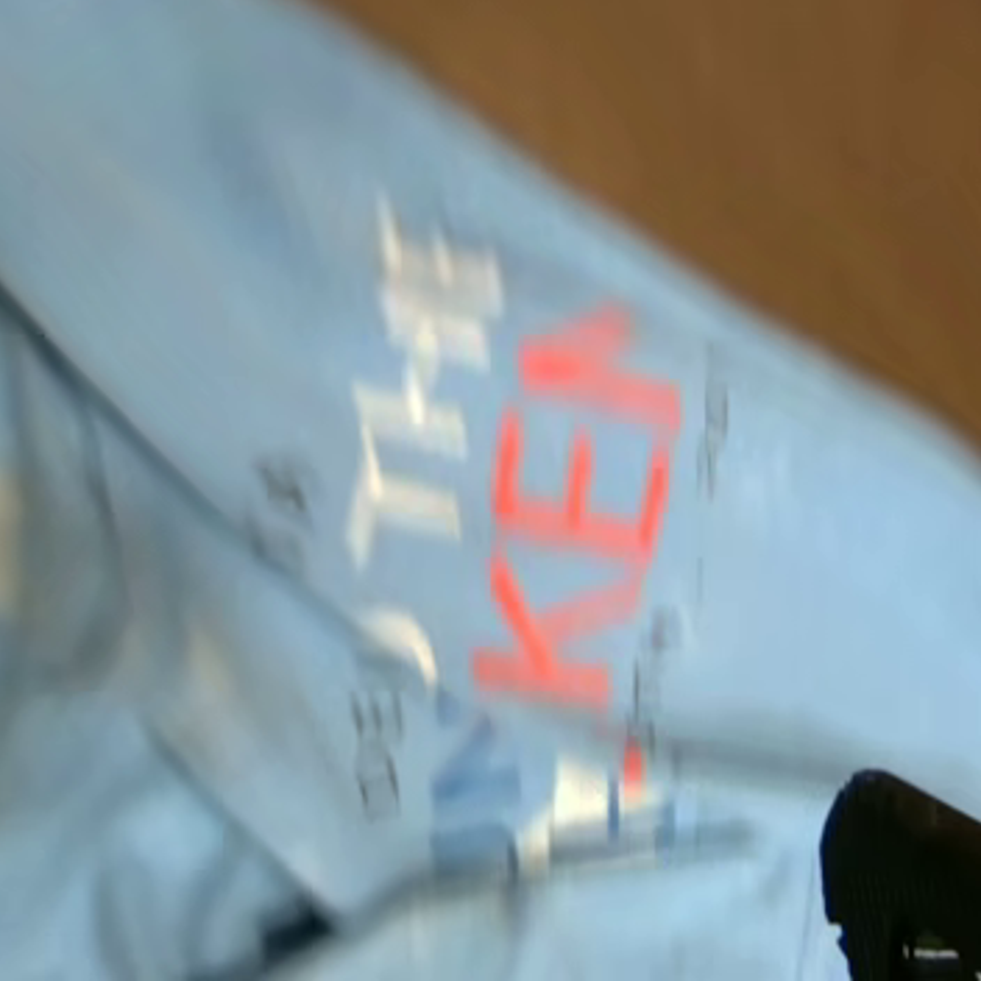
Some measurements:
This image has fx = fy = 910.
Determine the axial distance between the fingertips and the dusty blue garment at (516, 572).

Something like 15.8 cm.

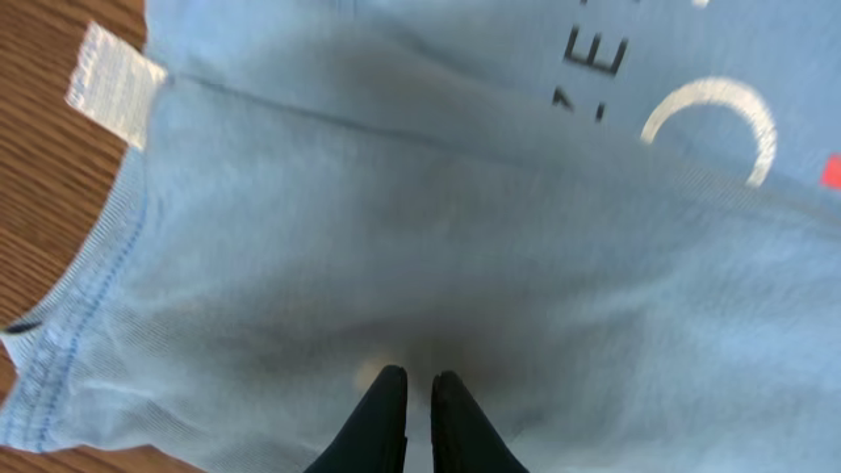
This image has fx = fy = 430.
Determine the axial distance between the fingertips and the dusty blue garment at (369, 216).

Something like 3.8 cm.

